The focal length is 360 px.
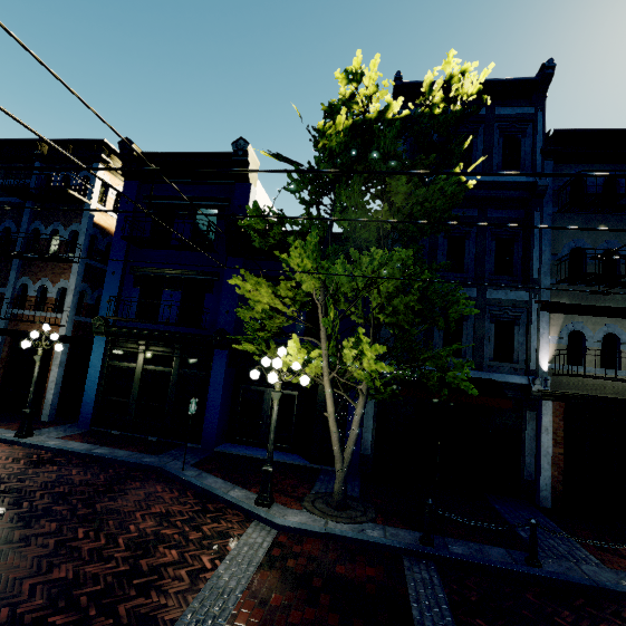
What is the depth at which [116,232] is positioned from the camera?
1440cm

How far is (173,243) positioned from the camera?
14207 millimetres

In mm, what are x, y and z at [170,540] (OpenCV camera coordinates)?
(-2665, 4231, 6574)

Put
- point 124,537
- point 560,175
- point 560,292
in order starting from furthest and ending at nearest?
point 560,292 → point 124,537 → point 560,175

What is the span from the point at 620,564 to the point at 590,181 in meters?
11.3

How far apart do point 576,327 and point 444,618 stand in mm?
10010

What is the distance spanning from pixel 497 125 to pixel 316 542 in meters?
14.5

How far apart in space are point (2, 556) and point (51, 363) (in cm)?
1070

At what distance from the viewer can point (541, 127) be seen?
41.6 feet

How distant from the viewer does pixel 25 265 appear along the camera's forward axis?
1530 centimetres

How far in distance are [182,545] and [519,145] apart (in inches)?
610

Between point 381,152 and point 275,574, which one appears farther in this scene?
point 381,152

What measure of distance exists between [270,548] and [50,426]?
36.1ft

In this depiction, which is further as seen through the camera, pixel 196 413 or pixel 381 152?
pixel 196 413

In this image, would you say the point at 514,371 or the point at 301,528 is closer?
the point at 301,528

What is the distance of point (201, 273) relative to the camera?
1360cm

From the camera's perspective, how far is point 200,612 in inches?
191

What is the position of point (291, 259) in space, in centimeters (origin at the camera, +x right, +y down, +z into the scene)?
(-45, -112, 742)

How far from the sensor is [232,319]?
515 inches

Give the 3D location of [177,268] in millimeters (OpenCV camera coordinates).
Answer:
(-5349, -1767, 14004)

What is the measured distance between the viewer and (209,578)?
5.61 m

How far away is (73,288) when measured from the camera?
1457 cm

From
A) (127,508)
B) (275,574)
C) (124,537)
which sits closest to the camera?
(275,574)
